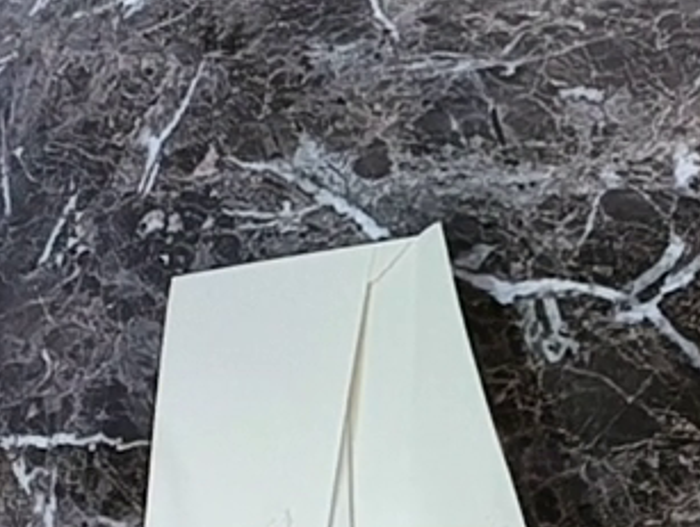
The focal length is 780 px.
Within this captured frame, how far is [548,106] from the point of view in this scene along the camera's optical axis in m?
0.260

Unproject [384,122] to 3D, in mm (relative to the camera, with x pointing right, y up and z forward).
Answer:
(13, 54, 294)

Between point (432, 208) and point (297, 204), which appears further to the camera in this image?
point (297, 204)

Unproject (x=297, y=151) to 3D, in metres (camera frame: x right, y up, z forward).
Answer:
(-0.021, 0.044, 0.311)

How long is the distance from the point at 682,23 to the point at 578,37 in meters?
0.038

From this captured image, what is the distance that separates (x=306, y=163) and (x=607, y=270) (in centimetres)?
13.0

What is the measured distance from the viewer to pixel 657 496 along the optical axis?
19.8 cm

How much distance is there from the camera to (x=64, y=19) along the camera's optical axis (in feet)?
1.506

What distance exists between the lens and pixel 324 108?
313mm

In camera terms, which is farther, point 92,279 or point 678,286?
point 92,279

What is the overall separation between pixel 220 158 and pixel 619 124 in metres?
0.170

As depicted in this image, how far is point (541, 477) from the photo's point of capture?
21.7cm

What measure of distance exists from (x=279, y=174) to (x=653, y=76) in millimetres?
149

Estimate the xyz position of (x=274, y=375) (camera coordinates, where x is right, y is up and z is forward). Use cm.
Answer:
(-2.7, -3.9, 27.5)

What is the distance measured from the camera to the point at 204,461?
0.908 ft

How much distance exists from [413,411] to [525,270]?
5.7cm

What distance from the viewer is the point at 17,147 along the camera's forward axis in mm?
431

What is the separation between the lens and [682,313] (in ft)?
0.696

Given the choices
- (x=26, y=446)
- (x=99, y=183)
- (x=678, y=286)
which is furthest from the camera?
(x=99, y=183)

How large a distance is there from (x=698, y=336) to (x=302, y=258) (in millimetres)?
144

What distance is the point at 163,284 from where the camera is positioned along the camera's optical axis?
12.76 inches

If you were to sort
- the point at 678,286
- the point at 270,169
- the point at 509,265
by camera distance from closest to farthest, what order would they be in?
the point at 678,286 < the point at 509,265 < the point at 270,169
